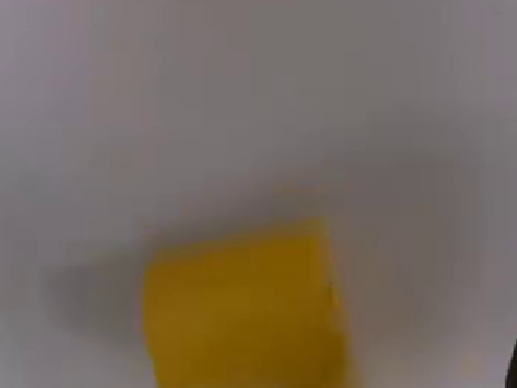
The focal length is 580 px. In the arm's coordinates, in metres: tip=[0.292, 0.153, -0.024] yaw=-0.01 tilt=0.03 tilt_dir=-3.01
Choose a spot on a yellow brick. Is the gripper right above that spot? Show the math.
Yellow brick: at (248, 329)
Going straight down, the gripper lands at: (232, 363)
Gap right in the image ~ 0.003 m
Gap up in the image ~ 0.011 m
Image right, in the arm's axes = (cos(yaw), sin(yaw)) = (cos(-0.01), sin(-0.01)) = (1.000, -0.010)
Image up, in the arm's axes = (-sin(yaw), cos(yaw)) = (0.010, 1.000)
Move = gap right * image right + gap up * image up = 0.003 * (1.000, -0.010) + 0.011 * (0.010, 1.000) = (0.003, 0.011) m
Target = tip + move = (0.292, 0.153) + (0.003, 0.011) = (0.295, 0.164) m
Distance to move = sqrt(0.003**2 + 0.011**2) = 0.011 m
Lined up (within 0.02 m)? 0.011 < 0.02, so yes
